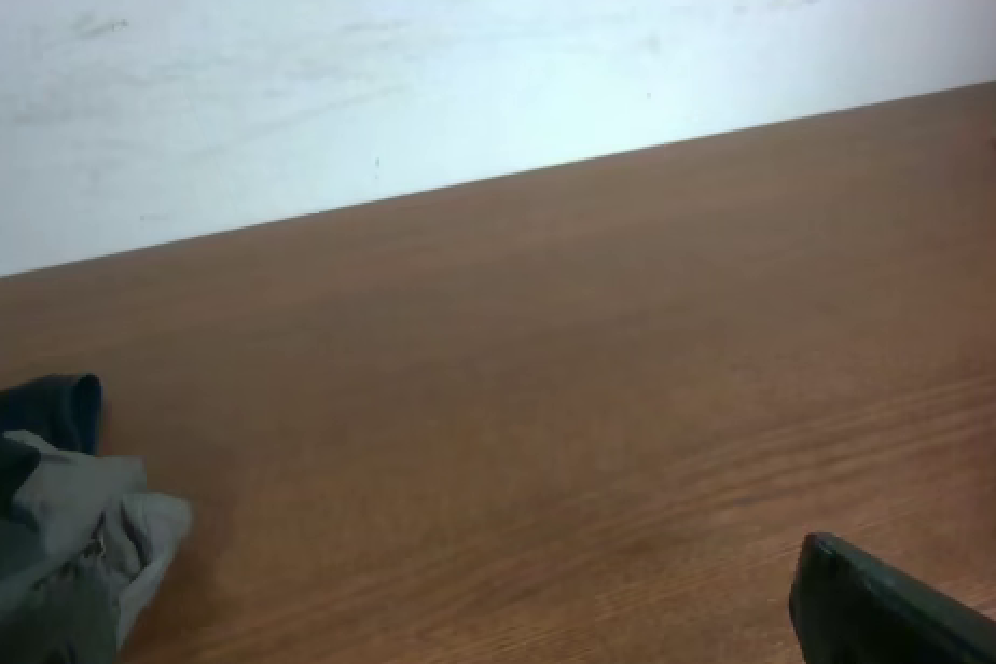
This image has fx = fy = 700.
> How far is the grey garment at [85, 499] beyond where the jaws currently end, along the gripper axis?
About 6.1 in.
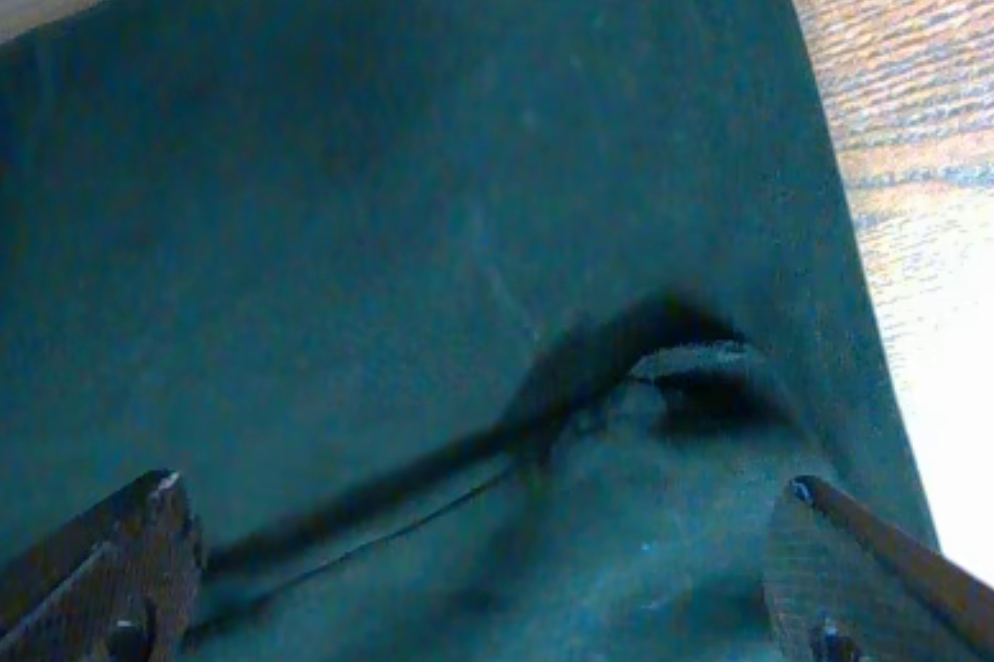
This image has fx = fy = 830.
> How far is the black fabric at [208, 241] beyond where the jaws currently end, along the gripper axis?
About 6.7 in.
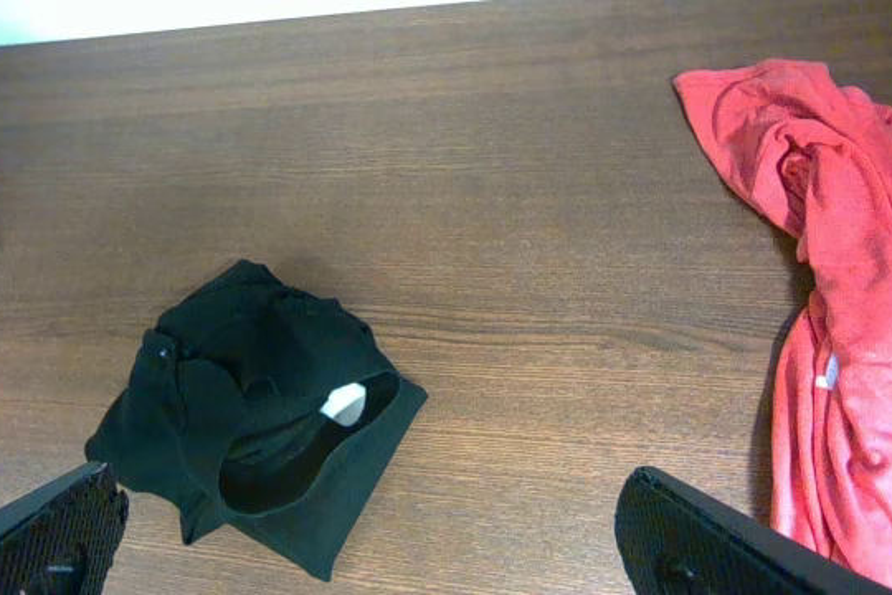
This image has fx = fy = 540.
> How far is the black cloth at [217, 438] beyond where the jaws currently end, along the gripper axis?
About 8.1 in.
